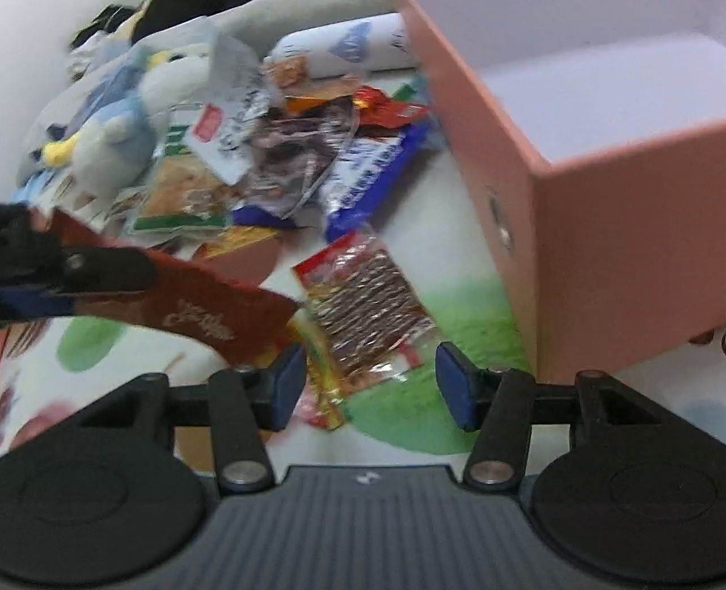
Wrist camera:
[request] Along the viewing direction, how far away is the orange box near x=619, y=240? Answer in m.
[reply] 0.093 metres.
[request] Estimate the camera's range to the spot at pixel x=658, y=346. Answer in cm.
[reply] 14.5 centimetres.
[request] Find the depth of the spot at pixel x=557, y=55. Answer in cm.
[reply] 31.6 centimetres.
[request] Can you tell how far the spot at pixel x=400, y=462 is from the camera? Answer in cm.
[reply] 16.7 centimetres.
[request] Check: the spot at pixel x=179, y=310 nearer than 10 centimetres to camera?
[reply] No.
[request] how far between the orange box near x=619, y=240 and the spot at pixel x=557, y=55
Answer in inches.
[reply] 12.8 inches.
